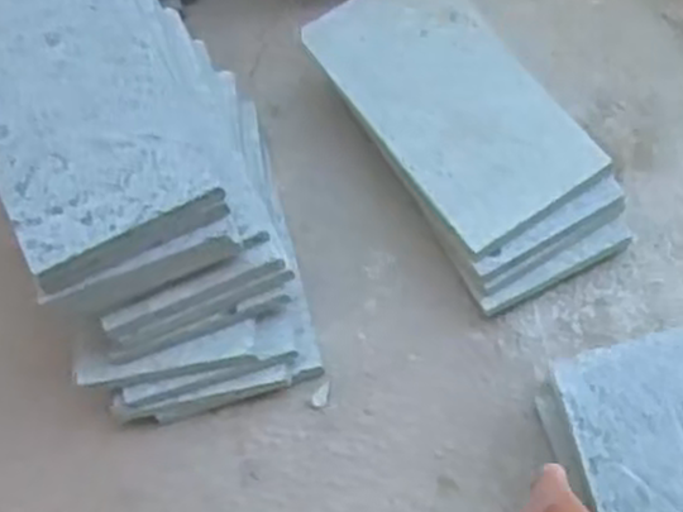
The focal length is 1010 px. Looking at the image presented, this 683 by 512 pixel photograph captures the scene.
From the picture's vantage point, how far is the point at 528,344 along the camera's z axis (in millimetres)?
582

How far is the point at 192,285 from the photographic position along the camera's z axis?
552mm

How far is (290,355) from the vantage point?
0.58 m

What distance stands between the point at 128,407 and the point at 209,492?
65 millimetres

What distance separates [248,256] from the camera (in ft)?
1.80

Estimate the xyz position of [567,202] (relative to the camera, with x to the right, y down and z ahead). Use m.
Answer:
(0.130, -0.031, 0.569)

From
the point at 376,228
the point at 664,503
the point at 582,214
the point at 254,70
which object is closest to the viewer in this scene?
the point at 664,503

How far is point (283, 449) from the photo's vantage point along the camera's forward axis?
22.85 inches

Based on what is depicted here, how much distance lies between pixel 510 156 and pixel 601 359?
14.7cm

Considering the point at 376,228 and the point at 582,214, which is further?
the point at 376,228

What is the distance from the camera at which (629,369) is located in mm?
486

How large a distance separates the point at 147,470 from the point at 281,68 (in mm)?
287

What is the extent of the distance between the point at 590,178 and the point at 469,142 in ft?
0.25

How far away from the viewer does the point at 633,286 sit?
0.58 m

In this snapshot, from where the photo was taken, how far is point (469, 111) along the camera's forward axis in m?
0.61

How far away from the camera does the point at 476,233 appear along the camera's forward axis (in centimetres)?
56.7

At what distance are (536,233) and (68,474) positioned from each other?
305 millimetres

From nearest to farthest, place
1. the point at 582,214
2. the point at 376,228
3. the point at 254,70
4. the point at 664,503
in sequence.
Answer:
the point at 664,503, the point at 582,214, the point at 376,228, the point at 254,70

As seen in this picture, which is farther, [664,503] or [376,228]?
[376,228]

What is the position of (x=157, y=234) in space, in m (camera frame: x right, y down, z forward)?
(-0.089, -0.010, 0.523)

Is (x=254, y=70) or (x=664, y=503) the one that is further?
(x=254, y=70)

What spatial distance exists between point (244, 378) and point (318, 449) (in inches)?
2.27

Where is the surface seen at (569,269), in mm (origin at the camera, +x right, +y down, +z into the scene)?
(136, 8, 588)
